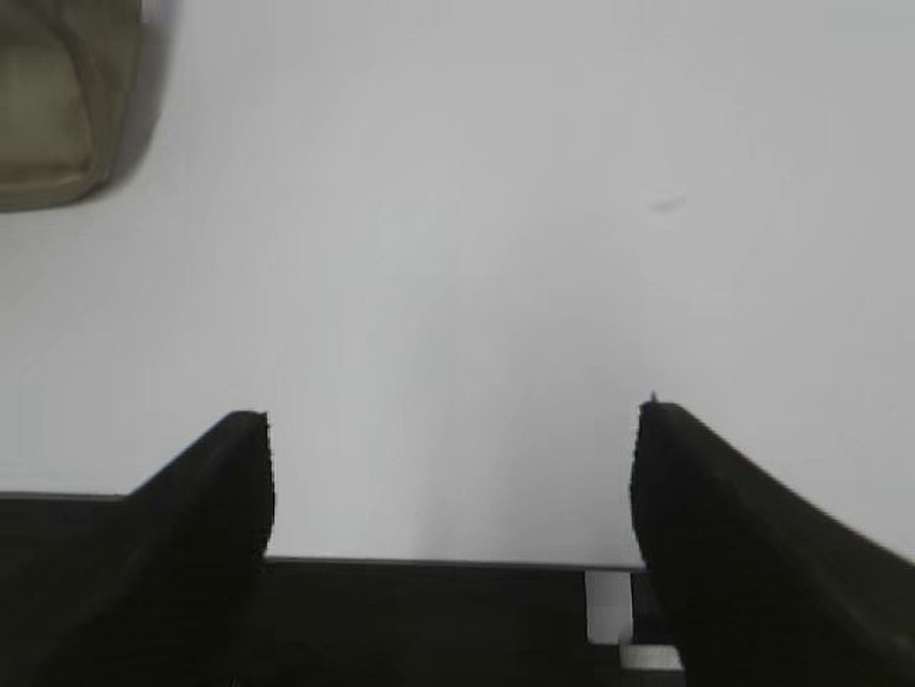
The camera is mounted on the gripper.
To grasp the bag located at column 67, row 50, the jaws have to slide left.
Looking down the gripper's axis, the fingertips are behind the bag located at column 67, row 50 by 0.269 metres.
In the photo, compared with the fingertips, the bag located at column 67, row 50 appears higher.
